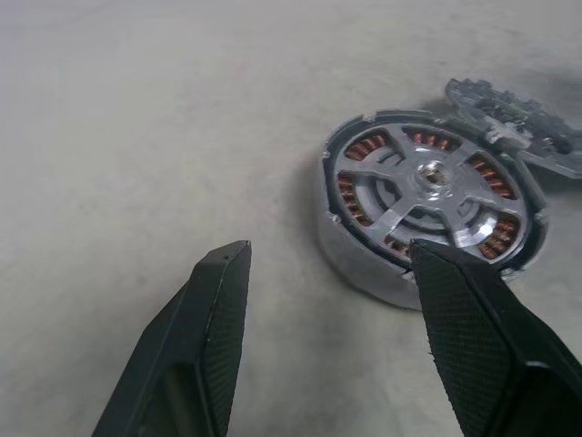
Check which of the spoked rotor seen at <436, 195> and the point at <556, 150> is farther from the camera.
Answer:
The point at <556, 150> is the more distant one.
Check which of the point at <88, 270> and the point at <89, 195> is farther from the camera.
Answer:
The point at <89, 195> is the more distant one.
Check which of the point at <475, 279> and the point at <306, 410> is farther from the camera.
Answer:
The point at <306, 410> is the more distant one.
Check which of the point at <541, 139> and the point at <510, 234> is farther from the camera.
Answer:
The point at <541, 139> is the more distant one.
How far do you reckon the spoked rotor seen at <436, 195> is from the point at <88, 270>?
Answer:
It comes to 14.0 cm.
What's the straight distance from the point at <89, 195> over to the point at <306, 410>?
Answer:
About 13.4 cm.
